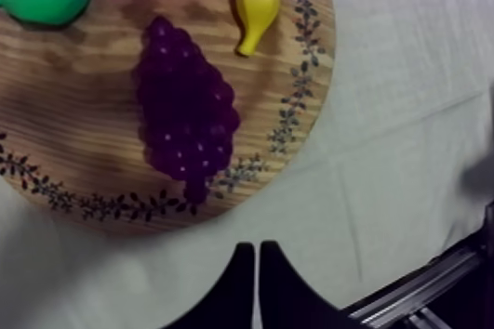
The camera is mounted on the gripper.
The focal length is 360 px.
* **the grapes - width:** 6.3 cm
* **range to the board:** 25.8 cm
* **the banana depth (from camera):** 25.9 cm
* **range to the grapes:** 23.0 cm
